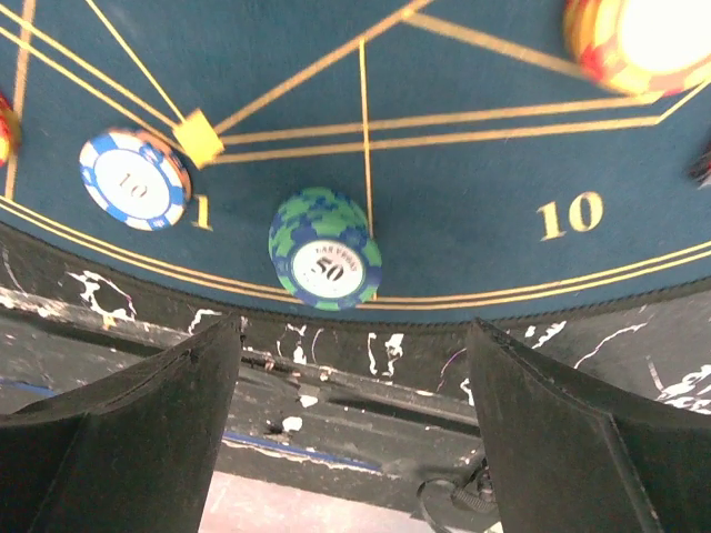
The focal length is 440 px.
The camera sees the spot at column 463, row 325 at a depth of 209 millimeters.
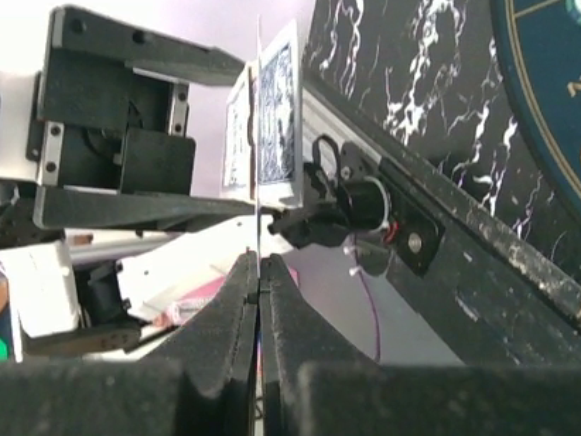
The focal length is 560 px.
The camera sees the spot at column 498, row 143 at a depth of 502 millimeters.
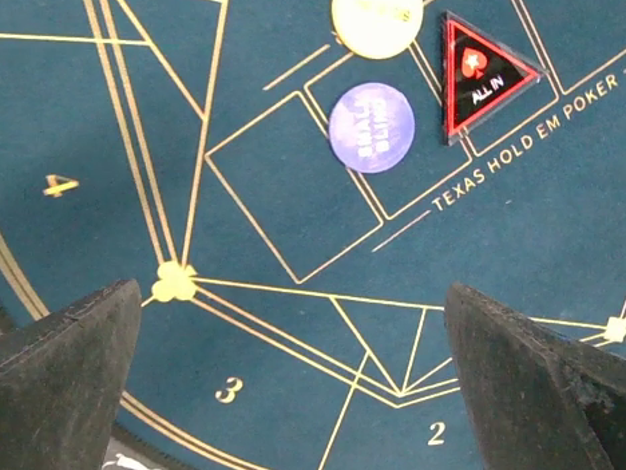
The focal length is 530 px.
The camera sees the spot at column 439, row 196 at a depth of 305 millimeters.
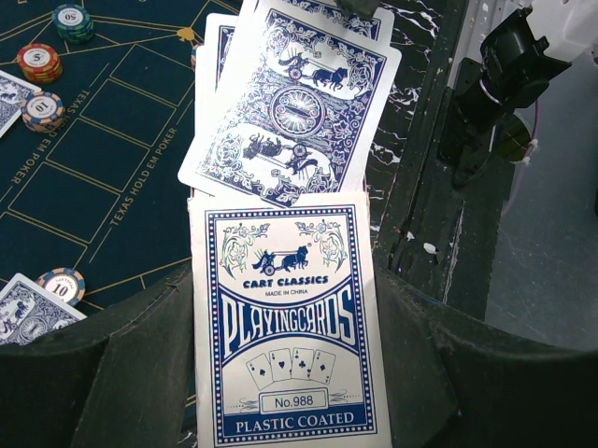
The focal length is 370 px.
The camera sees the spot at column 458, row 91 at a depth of 536 millimeters.
